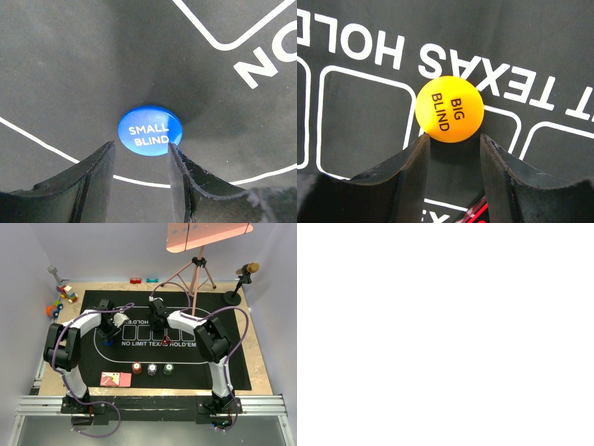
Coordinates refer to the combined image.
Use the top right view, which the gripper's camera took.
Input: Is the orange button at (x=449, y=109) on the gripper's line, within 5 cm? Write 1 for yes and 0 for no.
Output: 1
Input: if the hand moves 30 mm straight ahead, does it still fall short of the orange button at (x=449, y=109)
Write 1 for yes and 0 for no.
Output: 0
